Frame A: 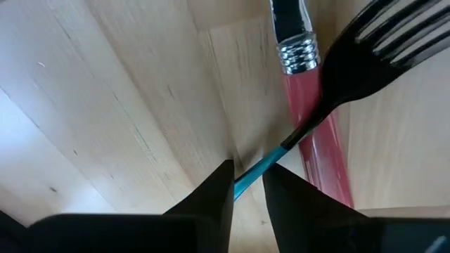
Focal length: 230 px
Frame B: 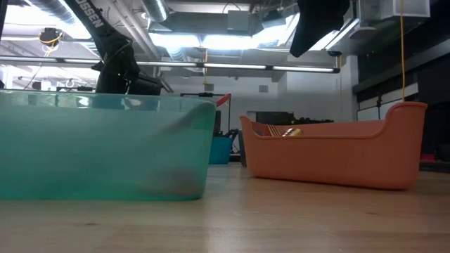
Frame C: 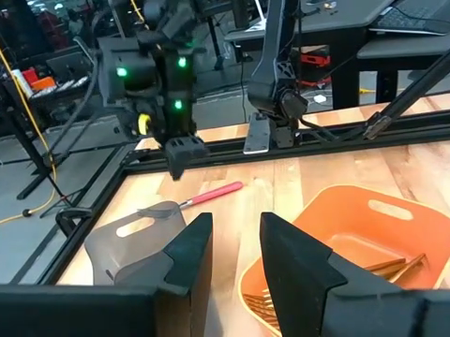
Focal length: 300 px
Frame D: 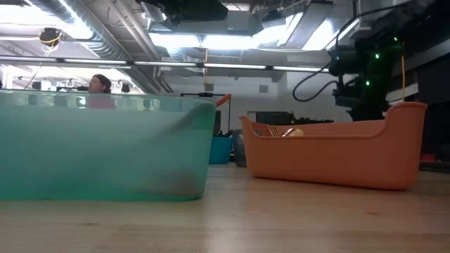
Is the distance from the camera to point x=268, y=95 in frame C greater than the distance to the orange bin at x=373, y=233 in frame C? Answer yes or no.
yes
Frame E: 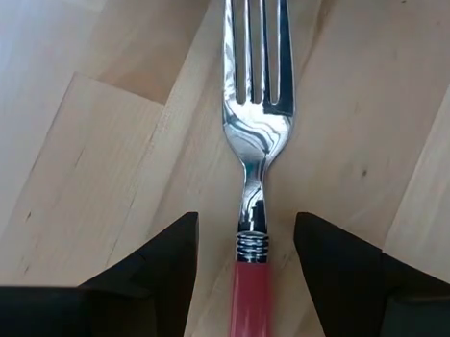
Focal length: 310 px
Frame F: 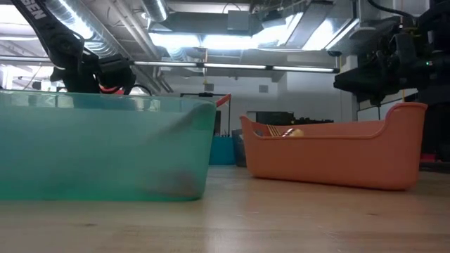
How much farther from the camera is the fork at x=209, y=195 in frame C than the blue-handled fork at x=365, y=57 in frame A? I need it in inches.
18.8 inches
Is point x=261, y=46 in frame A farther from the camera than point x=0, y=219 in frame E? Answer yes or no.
no
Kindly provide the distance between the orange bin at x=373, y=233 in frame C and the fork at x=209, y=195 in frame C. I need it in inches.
10.6 inches
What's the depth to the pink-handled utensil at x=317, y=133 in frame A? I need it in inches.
3.5 inches
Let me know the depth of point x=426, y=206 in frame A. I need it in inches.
4.3 inches
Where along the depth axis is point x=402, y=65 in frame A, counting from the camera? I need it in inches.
2.8 inches
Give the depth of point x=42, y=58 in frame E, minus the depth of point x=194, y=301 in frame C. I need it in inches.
2.5 inches
